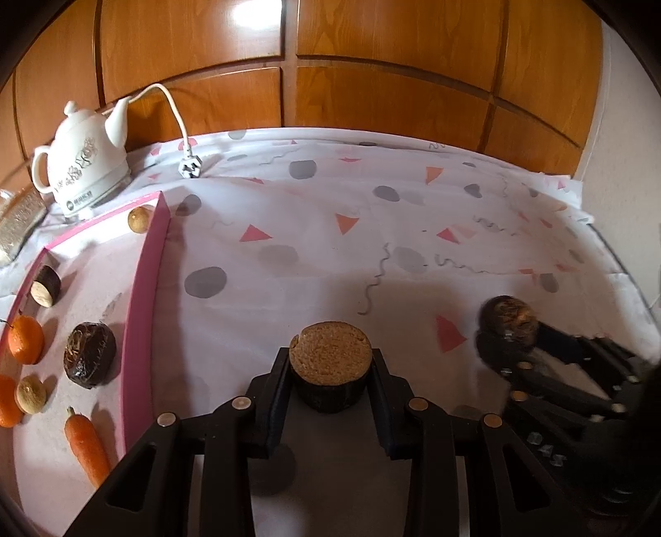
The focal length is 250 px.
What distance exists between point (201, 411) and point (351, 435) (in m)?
0.072

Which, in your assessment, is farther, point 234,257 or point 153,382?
point 234,257

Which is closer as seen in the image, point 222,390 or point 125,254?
point 222,390

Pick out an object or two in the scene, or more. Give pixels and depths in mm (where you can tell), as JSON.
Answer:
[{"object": "white kettle", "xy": [84, 165]}, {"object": "carrot", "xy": [86, 447]}, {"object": "pink-rimmed tray", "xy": [144, 289], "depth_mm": 126}, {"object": "round fruit", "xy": [509, 316], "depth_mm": 133}, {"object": "patterned cloth", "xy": [372, 247], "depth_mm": 200}]

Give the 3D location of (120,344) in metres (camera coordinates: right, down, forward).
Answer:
(-0.129, 0.035, 0.116)

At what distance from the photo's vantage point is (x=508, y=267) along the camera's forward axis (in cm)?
20.1

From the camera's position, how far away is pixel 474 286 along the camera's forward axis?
0.179 meters

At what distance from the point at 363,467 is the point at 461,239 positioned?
21.8cm

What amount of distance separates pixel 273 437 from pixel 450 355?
113 millimetres

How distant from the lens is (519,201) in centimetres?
29.6

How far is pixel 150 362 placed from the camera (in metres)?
0.113

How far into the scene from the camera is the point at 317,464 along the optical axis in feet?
0.300

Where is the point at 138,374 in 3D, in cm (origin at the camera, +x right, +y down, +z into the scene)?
(-9.2, 4.2, 9.3)

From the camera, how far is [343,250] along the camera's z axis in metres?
0.194

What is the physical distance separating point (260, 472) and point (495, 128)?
1.997 feet

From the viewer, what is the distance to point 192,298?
146mm

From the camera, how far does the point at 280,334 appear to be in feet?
0.446

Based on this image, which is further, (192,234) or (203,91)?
(203,91)
